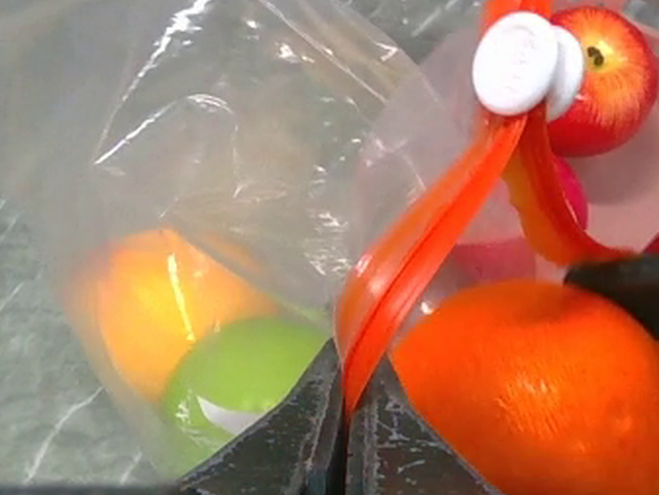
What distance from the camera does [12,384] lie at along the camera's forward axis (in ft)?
1.36

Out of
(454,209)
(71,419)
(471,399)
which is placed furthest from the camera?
(71,419)

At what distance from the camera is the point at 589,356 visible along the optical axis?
0.516 feet

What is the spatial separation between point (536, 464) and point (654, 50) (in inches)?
13.54

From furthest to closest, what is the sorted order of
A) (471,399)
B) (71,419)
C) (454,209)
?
(71,419) > (471,399) > (454,209)

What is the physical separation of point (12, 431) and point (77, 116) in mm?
173

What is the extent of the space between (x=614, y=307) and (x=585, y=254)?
1.5 cm

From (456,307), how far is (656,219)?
1.006 ft

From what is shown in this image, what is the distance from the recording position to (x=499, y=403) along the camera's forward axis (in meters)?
0.15

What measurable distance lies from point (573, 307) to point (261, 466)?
0.10 m

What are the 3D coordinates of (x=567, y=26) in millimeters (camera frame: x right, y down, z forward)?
(123, -114, 390)

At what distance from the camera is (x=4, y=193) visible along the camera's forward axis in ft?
1.45

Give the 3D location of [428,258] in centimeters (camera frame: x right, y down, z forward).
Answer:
(1.7, 0.2, 13.2)

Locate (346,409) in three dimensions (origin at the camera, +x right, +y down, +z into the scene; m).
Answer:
(0.003, 0.025, 0.117)

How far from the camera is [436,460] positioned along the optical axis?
8.9 cm

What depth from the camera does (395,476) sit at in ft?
0.28

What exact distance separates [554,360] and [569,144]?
266mm

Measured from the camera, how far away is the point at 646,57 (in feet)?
1.28

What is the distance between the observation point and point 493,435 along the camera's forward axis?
0.499 ft

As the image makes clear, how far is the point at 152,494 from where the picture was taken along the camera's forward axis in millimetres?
35

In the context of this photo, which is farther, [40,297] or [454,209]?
[40,297]

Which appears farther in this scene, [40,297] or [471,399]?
[40,297]

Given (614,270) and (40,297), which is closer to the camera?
(614,270)
